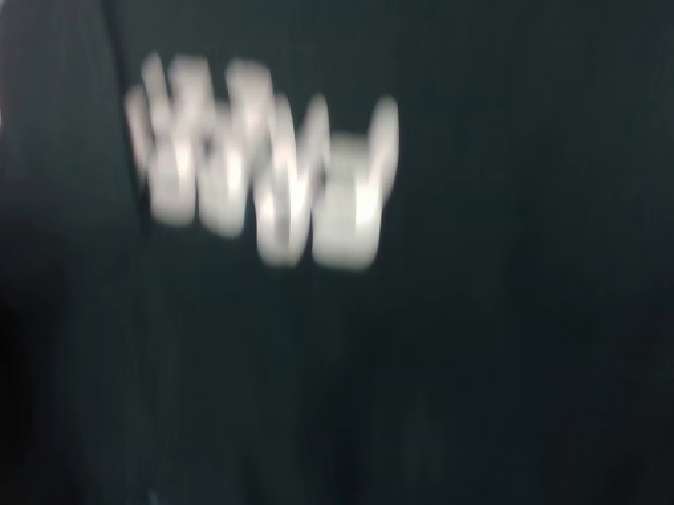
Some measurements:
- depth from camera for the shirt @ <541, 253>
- It's 254 mm away.
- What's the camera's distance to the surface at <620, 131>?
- Around 247 mm.
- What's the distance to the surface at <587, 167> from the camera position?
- Depth: 251 mm.
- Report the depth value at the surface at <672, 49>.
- Its depth is about 241 mm.
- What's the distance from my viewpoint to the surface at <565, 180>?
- Roughly 254 mm.
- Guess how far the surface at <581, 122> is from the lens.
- Roughly 253 mm.
